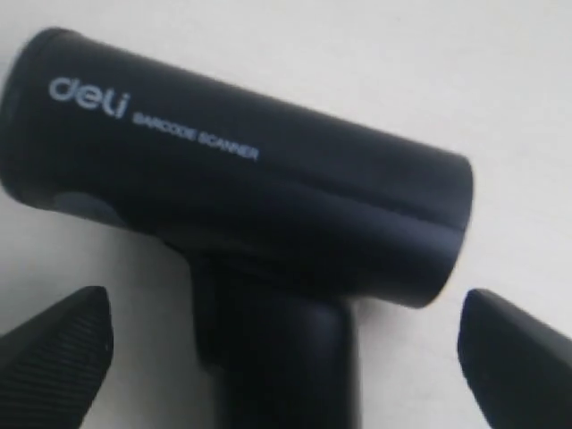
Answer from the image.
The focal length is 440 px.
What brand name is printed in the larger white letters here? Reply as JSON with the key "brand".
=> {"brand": "deli"}
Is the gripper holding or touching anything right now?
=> No, it doesn't appear to be holding anything
Estimate the camera's range to the barcode scanner at (241, 197). Measure in centimetres.
=> 10.0 centimetres
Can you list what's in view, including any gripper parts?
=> A black barcode scanner, two dark gripper fingers, and a pale surface
